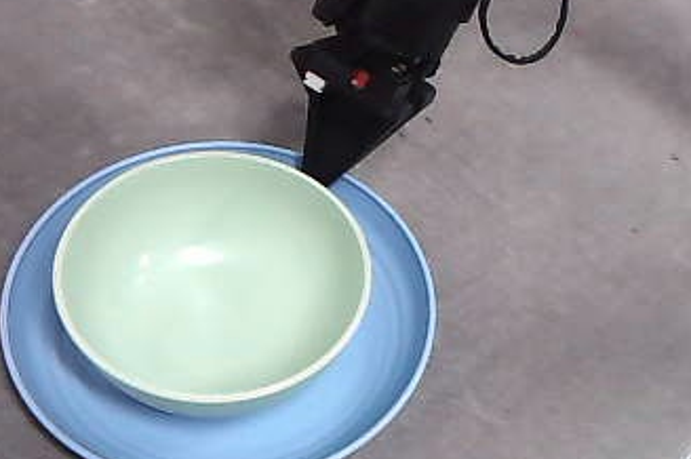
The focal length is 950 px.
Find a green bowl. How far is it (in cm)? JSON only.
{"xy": [211, 272], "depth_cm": 49.8}
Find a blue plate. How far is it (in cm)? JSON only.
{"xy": [264, 447], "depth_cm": 44.2}
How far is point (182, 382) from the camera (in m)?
0.46
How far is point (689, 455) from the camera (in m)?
0.49
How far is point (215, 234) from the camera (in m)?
0.50
